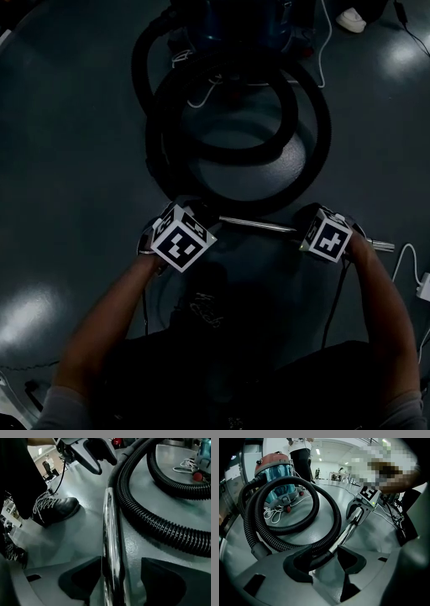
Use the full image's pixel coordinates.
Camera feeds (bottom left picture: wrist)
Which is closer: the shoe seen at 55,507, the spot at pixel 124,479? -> The spot at pixel 124,479, by the look of it.
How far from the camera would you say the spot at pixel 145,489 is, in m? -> 0.210 m.
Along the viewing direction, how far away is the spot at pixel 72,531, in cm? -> 21.7 cm or so.
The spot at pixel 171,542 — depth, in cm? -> That's 9.3 cm.
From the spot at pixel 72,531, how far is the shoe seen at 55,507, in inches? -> Roughly 5.6 in in a straight line.
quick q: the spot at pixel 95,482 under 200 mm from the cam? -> no
